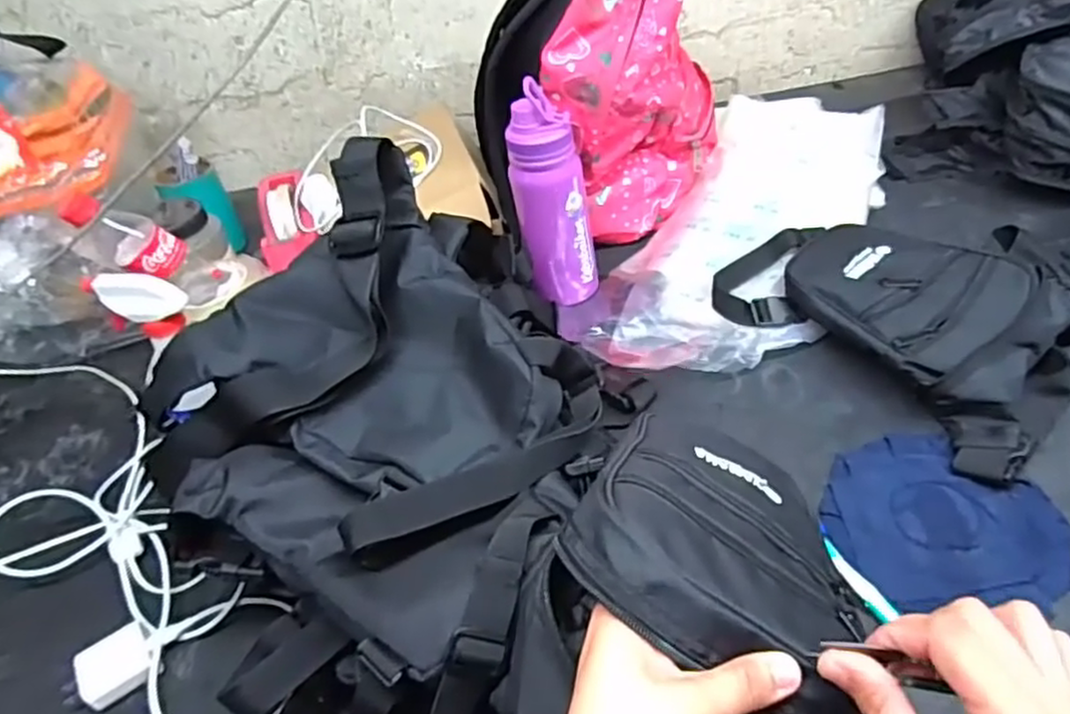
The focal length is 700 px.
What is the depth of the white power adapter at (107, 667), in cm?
51.2
